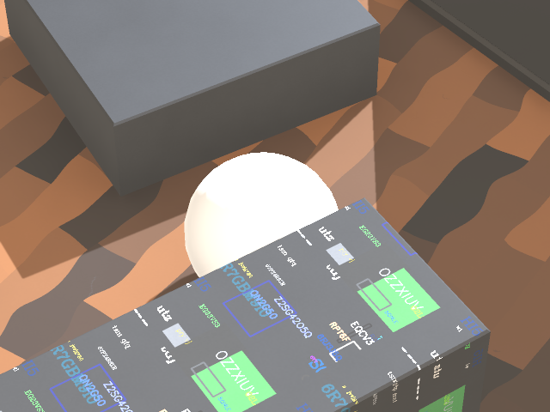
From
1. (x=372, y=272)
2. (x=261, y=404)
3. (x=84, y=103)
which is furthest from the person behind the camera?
(x=84, y=103)

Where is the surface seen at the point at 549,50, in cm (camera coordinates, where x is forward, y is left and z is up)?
(70.2, -11.5, 6.5)

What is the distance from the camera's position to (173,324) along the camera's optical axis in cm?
49.1

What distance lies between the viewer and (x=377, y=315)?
492 millimetres

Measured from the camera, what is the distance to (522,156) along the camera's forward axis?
0.671 m

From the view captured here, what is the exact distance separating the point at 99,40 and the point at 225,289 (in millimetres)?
192

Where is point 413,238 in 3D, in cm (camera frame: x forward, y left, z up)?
(64.2, -5.3, -1.2)

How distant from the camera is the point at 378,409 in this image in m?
0.481

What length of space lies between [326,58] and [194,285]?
18.8 centimetres

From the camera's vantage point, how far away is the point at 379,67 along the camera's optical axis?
0.707 meters

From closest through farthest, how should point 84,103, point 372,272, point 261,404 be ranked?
point 261,404
point 372,272
point 84,103

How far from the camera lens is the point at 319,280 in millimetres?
502

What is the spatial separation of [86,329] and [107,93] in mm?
92

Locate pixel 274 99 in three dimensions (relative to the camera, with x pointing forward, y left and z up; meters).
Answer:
(0.664, 0.000, 0.042)

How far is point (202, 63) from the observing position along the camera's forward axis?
0.650 meters

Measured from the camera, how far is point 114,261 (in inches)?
24.98

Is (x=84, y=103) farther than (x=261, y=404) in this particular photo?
Yes

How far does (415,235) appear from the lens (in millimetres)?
643

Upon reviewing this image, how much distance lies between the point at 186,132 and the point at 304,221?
8.9 cm

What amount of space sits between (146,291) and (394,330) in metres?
0.159

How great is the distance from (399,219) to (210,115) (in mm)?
84

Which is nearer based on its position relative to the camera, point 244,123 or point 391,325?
point 391,325

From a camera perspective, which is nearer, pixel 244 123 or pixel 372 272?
pixel 372 272
